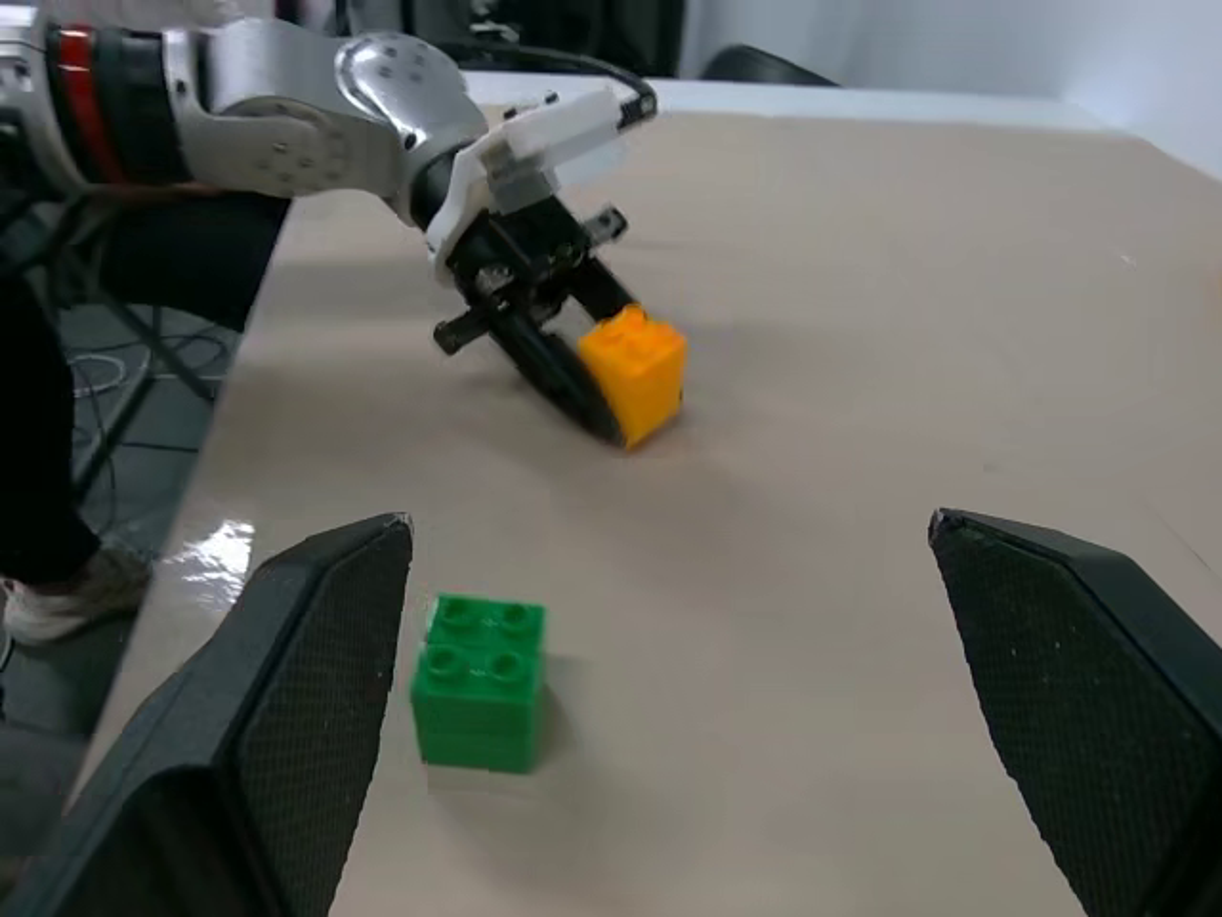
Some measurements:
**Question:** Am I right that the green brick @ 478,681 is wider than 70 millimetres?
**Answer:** no

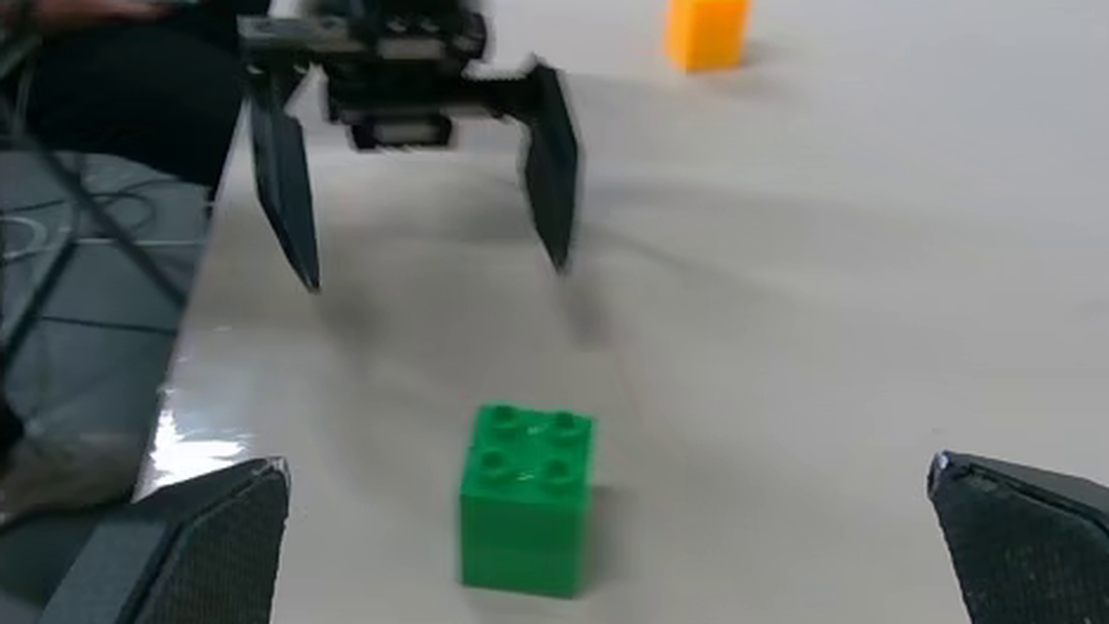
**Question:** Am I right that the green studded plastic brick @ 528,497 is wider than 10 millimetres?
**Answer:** yes

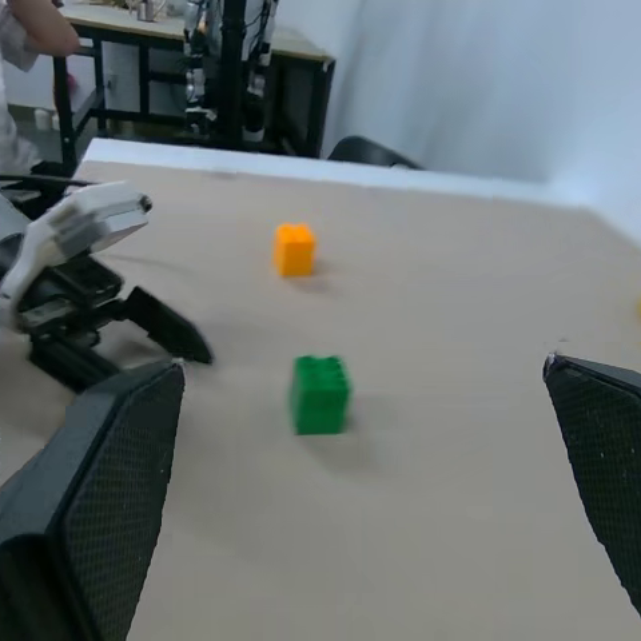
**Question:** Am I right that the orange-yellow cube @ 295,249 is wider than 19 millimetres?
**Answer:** yes

